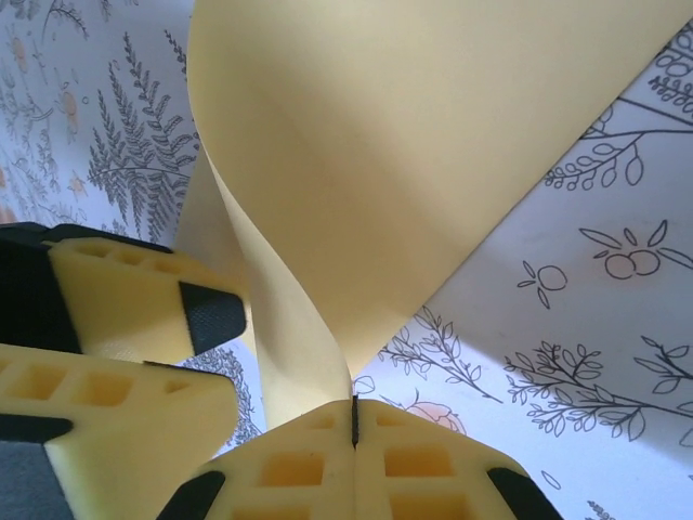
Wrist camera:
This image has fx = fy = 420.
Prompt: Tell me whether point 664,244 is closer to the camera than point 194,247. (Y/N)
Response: Y.

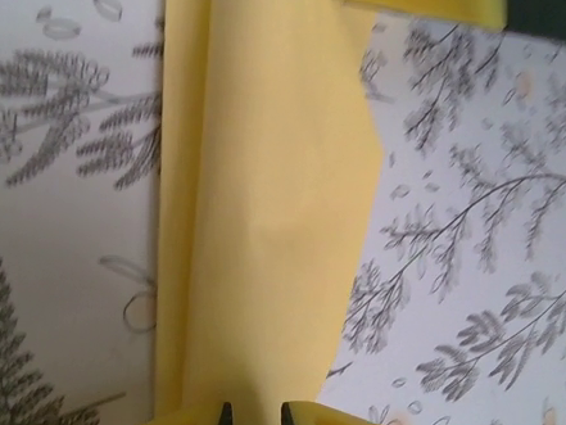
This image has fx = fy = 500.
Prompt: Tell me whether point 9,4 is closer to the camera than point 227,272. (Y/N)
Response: Y.

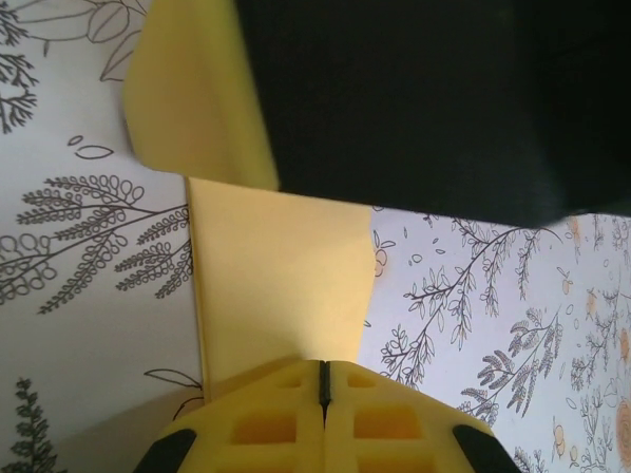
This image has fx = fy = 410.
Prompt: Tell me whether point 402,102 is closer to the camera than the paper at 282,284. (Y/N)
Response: Y.

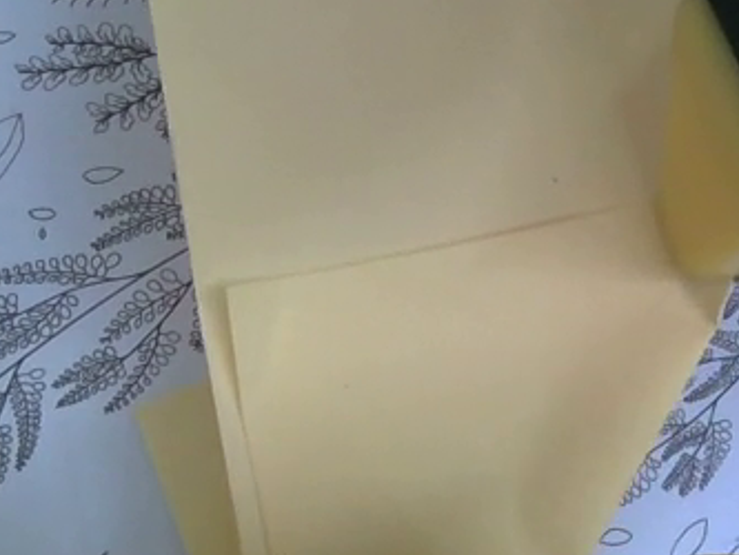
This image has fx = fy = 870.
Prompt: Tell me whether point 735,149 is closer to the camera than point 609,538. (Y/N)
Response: Y.

